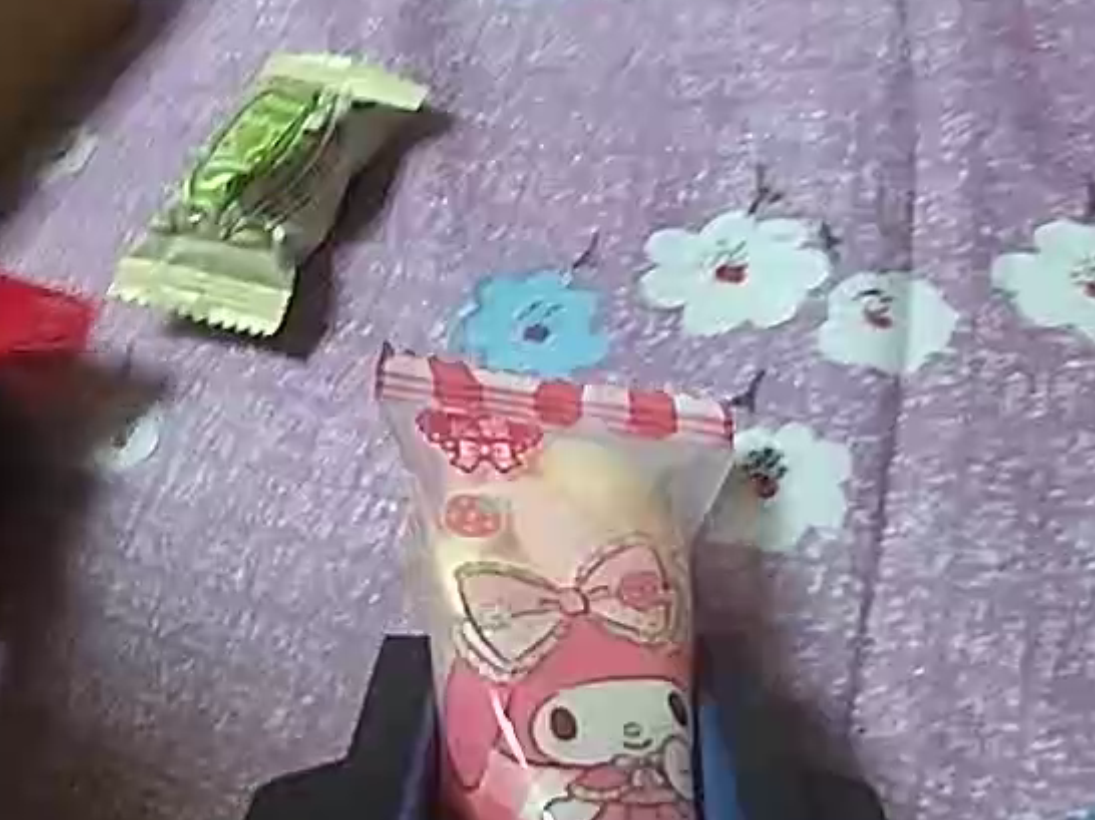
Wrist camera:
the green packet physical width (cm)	2.5
